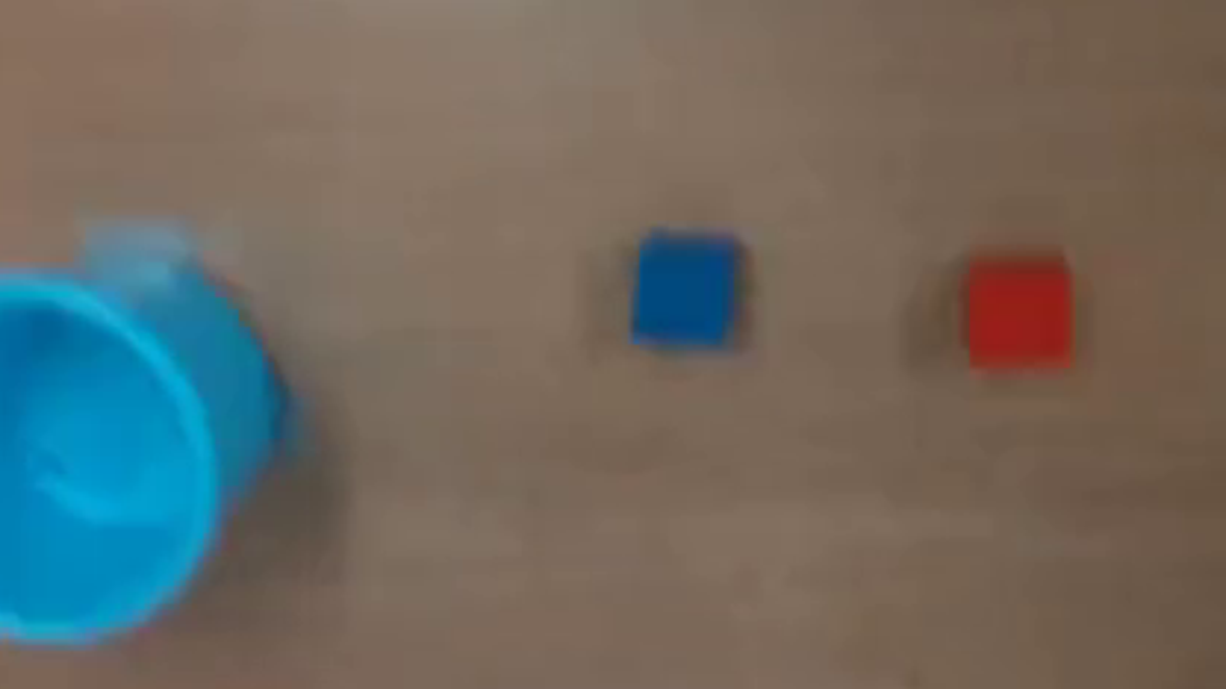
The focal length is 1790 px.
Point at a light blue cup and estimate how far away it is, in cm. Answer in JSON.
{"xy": [51, 431], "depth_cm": 53.5}
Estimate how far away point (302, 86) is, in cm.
50.6
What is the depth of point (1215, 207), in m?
0.480
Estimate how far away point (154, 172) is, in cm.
51.8
